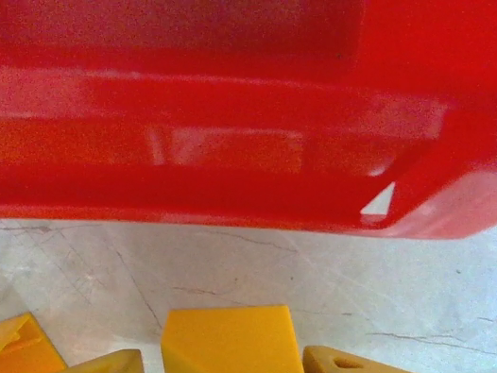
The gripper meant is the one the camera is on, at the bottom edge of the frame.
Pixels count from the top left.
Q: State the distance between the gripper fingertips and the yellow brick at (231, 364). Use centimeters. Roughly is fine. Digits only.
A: 2
